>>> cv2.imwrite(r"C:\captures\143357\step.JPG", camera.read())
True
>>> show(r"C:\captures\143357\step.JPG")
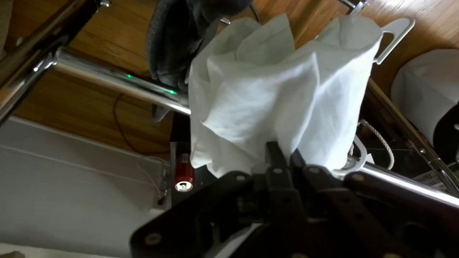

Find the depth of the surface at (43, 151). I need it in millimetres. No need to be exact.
1203 millimeters
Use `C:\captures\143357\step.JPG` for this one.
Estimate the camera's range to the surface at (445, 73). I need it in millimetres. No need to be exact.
1049 millimeters
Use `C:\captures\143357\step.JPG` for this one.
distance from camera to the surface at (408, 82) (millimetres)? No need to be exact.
1179 millimeters
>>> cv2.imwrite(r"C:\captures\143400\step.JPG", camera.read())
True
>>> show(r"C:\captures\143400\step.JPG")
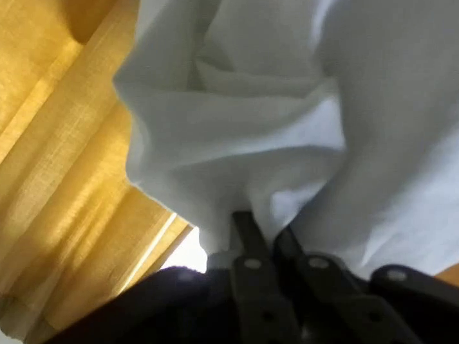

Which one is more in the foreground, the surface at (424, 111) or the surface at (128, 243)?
The surface at (424, 111)
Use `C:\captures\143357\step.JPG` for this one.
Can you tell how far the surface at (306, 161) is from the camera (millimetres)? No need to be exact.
159 millimeters
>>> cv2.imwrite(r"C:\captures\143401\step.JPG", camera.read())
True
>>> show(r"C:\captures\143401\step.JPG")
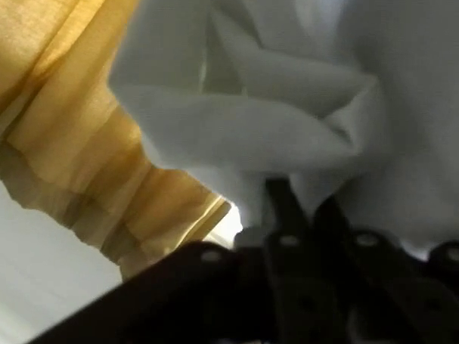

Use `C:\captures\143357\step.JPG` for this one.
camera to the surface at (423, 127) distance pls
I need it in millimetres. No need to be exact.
1124 millimeters
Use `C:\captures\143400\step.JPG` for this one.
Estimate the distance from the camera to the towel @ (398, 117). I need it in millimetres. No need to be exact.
156 millimeters
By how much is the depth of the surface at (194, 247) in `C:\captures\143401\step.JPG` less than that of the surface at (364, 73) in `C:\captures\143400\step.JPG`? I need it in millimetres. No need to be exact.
37 millimeters
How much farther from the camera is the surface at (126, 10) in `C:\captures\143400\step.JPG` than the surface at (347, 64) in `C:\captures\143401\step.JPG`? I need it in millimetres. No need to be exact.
878 millimeters
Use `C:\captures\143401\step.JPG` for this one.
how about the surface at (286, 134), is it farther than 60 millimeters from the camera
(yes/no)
Yes
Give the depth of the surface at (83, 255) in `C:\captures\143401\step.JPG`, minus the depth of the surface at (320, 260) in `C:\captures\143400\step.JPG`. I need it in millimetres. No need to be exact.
1168 millimeters
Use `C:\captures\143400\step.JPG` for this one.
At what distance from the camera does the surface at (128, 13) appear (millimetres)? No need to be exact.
1022 millimeters
